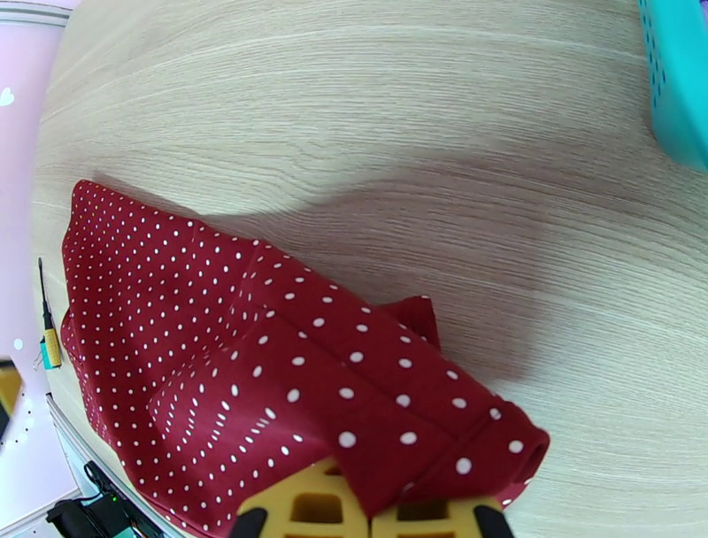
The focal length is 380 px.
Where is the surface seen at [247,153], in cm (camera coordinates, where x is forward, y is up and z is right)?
(19.4, 7.1, -6.6)

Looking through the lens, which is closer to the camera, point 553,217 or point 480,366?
point 553,217

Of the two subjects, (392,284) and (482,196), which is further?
(392,284)

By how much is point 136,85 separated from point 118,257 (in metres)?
0.146

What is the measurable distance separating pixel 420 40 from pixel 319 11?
0.065 meters

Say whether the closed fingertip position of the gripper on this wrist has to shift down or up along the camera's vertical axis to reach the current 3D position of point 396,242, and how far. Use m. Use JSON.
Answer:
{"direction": "up", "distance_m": 0.066}

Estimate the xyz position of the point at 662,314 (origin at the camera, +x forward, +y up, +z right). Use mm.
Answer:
(123, -16, 134)

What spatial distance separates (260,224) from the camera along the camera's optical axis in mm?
197

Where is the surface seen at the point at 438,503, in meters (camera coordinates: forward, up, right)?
(0.066, -0.047, 0.016)

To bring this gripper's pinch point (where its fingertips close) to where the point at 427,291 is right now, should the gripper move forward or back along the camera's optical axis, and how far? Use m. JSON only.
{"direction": "forward", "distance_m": 0.077}

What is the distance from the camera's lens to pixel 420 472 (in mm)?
67

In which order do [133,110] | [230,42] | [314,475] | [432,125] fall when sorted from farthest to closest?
[133,110], [230,42], [432,125], [314,475]

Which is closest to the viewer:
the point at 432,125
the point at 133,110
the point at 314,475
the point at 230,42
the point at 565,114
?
the point at 314,475

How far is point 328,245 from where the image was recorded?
0.598ft

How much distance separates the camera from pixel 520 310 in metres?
0.151

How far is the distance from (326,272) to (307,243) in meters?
0.017

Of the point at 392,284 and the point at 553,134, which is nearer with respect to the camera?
the point at 553,134

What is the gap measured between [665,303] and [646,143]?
71mm

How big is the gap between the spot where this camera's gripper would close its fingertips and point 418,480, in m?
0.027

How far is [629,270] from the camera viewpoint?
128 millimetres

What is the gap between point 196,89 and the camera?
0.204m

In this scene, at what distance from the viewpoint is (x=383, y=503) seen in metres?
0.063

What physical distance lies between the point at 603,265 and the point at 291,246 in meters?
0.151

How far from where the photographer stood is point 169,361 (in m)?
0.198

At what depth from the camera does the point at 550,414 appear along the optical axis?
0.495 ft

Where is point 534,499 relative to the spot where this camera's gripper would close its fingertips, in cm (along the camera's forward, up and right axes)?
(6.9, -7.1, 9.1)

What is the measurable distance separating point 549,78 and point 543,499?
210mm
